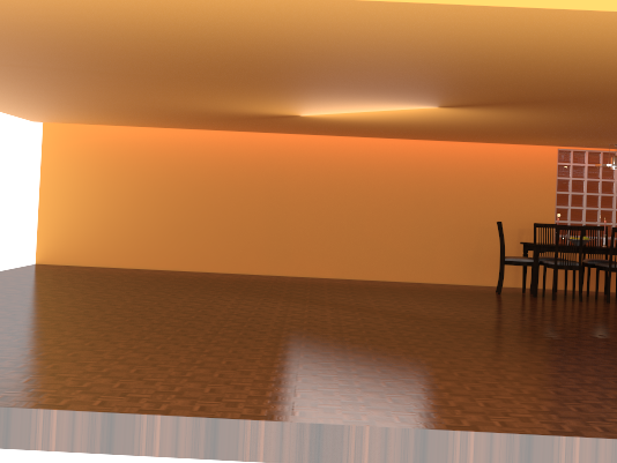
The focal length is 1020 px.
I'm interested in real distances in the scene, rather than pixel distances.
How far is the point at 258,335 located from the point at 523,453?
115 inches

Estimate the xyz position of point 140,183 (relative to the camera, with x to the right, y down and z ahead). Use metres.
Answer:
(-2.06, -0.60, 12.54)

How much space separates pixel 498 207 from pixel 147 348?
7352mm

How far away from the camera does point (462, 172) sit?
41.0ft

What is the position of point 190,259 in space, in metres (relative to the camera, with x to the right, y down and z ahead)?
(-1.45, 0.34, 12.56)

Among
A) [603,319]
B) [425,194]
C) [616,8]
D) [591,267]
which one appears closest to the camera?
[616,8]

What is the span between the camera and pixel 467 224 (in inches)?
493

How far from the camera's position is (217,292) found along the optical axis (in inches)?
387

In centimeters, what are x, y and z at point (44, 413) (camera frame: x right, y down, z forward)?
(-107, 74, 416)

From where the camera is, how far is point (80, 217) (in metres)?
12.6

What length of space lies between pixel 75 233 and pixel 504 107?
640cm

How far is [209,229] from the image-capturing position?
41.2ft

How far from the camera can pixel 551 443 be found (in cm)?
415

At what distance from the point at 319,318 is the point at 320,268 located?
14.8ft

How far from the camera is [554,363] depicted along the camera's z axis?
6205 millimetres

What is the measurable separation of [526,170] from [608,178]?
1004 mm

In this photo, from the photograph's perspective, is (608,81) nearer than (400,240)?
Yes

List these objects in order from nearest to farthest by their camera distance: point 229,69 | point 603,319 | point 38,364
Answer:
point 38,364 → point 229,69 → point 603,319

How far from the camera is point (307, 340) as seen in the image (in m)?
6.71

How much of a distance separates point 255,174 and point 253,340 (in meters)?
6.12

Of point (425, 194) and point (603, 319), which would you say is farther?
point (425, 194)

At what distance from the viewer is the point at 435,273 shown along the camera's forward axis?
494 inches

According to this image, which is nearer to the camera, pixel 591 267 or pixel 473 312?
pixel 473 312
